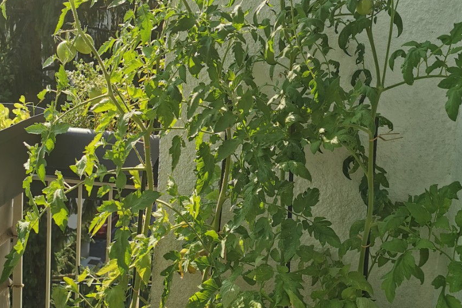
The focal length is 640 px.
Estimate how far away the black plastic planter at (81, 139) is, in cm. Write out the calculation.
Opposite edges: (47, 155), (156, 165)
Real span ≈ 35.2 cm
Span in the image = √((156 - 47)² + (165 - 155)²) = 109 px
Depth = focal length · real span / span in the image = 640 · 35.2 / 109 = 206.7 cm
